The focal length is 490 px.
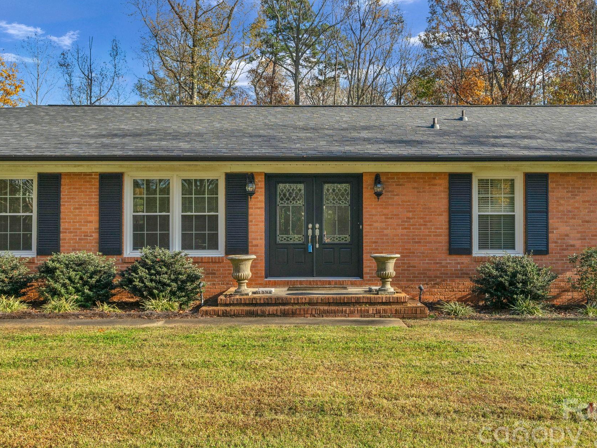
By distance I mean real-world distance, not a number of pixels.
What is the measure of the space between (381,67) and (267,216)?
19.3m

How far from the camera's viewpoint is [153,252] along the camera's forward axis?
919 centimetres

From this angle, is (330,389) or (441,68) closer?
(330,389)

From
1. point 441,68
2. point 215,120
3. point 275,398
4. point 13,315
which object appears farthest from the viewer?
point 441,68

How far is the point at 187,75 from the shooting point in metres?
23.9

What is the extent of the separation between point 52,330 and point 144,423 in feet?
13.6

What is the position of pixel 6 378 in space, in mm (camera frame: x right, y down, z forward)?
(-2840, 1507, 4872)

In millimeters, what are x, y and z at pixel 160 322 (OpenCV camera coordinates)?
(-2188, 1565, 7841)

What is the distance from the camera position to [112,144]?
9.83m

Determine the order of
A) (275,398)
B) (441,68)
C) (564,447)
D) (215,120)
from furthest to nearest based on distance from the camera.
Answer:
(441,68)
(215,120)
(275,398)
(564,447)

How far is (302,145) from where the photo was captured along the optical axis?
9.64m

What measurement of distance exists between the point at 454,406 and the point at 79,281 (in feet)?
23.4

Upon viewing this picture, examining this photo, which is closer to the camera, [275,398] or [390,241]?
[275,398]

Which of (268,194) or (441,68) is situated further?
(441,68)

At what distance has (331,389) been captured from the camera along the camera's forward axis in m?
4.47

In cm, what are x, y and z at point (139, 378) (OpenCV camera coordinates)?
(-156, 151, 486)

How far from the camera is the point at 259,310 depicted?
27.1ft

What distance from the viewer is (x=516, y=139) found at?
9.96 m

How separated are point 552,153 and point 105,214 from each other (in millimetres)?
8628

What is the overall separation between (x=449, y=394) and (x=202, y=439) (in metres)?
2.17

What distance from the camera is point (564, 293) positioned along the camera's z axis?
934 cm

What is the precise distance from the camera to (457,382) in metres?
4.62

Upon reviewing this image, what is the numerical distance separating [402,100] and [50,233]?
2122 cm
